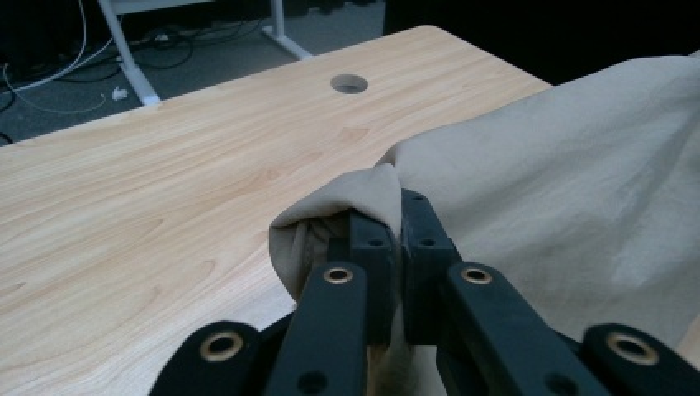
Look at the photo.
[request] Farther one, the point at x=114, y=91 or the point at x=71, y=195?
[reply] The point at x=114, y=91.
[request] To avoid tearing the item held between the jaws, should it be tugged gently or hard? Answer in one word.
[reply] Gently
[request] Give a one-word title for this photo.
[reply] Grasp
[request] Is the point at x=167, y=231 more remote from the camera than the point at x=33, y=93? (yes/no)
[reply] No.
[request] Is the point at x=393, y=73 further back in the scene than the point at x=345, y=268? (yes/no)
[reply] Yes.
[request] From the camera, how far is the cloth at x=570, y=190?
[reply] 5.0 inches.
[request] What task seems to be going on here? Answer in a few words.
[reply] Folding or moving fabric
